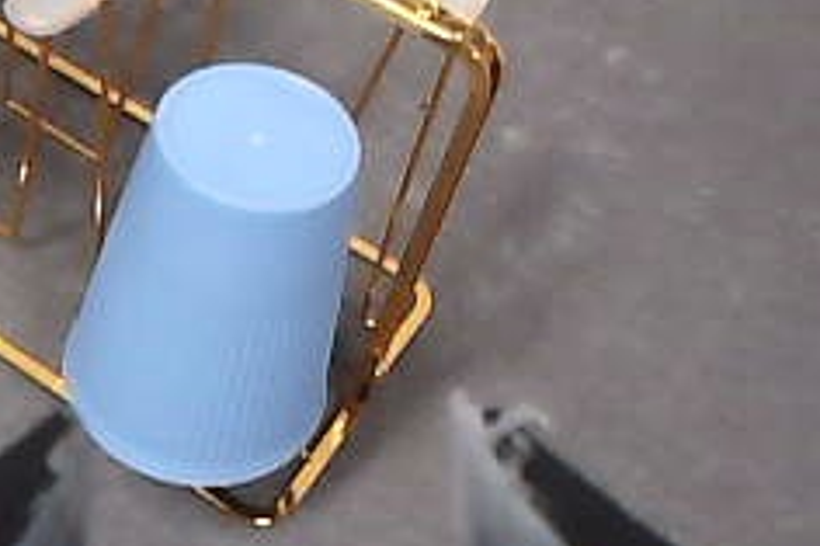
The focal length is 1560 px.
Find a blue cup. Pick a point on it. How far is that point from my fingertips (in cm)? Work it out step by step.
Where the fingertips would meet: at (314, 524), depth ≈ 12.3 cm
Blue cup: at (199, 342), depth ≈ 42.2 cm
Forward = object depth − fingertip depth = 42.2 − 12.3 = 29.9 cm
Right of the fingertips ≈ -2.9 cm
Down from the fingertips ≈ 2.3 cm
Straight-line distance = √(forward² + right² + down²) = √(29.9² + (-2.9)² + 2.3²) = 30.1 cm
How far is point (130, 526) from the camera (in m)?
0.488
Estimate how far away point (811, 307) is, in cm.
62.1
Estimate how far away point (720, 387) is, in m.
0.582
